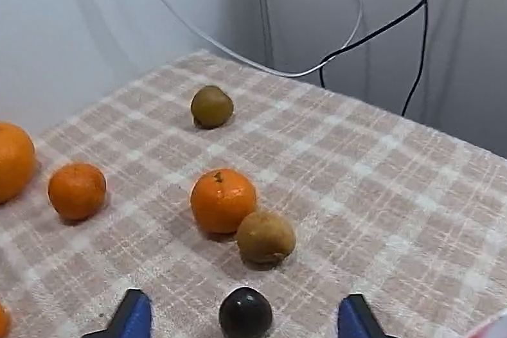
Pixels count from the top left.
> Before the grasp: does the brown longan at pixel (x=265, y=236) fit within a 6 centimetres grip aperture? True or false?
true
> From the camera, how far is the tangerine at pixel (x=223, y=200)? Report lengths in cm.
I'd say 21 centimetres.
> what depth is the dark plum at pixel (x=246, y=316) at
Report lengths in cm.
The depth is 17 centimetres.
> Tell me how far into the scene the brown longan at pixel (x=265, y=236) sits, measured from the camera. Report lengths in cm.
Somewhere near 20 centimetres.
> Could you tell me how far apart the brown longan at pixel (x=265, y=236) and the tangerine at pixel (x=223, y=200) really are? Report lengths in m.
It's about 0.03 metres.
